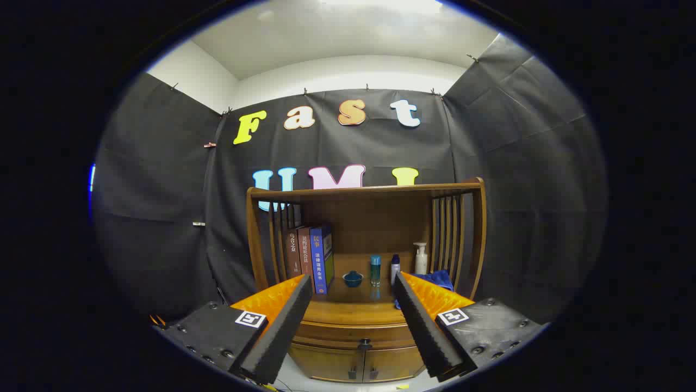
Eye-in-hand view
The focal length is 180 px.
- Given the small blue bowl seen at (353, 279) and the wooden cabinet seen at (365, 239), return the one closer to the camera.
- the small blue bowl
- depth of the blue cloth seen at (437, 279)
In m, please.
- 0.444 meters
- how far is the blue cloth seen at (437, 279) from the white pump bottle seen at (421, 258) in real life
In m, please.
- 0.140 meters
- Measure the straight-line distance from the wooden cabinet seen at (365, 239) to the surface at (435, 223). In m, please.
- 0.291 meters
